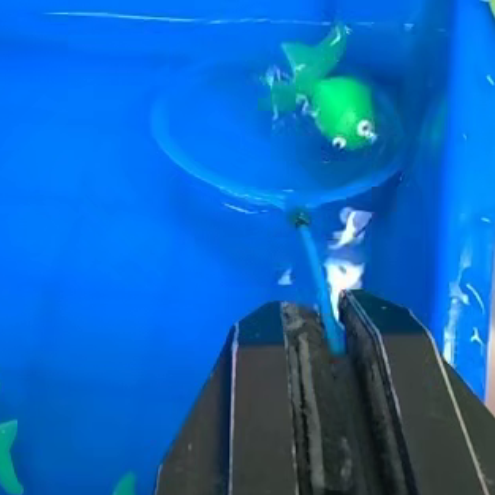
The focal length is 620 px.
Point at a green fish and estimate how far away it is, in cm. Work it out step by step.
Location: (334, 105)
Opposite edges: (276, 113), (362, 82)
Size in pixels = sqrt((362 - 276)**2 + (113 - 82)**2) = 91 px
True size ~ 2.8 cm
Distance = focal length * true size / size in pixels = 620 * 2.8 / 91 = 19.1 cm
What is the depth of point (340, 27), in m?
0.192
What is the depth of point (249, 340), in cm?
7.5
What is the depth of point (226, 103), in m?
0.196
